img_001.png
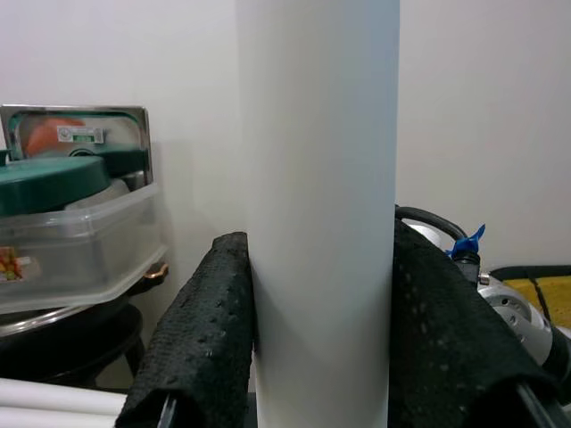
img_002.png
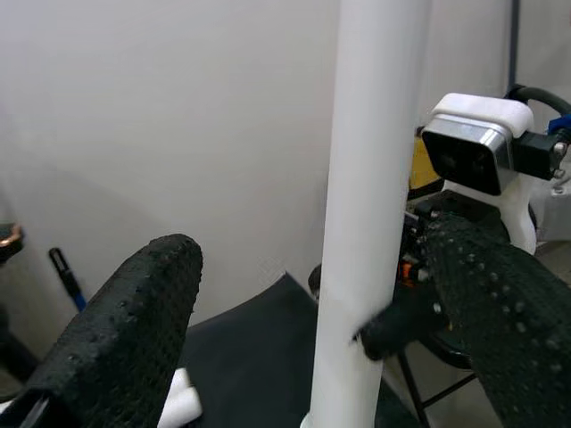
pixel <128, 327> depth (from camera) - 6.2 centimetres
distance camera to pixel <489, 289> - 7.1 centimetres
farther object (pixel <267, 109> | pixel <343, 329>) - pixel <267, 109>
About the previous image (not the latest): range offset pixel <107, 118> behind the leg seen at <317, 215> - 66.8 centimetres
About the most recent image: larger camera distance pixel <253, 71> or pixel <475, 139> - pixel <253, 71>
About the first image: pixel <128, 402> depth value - 5.2 centimetres
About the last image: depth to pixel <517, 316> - 6.3 centimetres
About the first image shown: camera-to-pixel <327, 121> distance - 6.4 centimetres
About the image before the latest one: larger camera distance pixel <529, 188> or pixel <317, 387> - pixel <529, 188>
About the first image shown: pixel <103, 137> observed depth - 73.7 centimetres
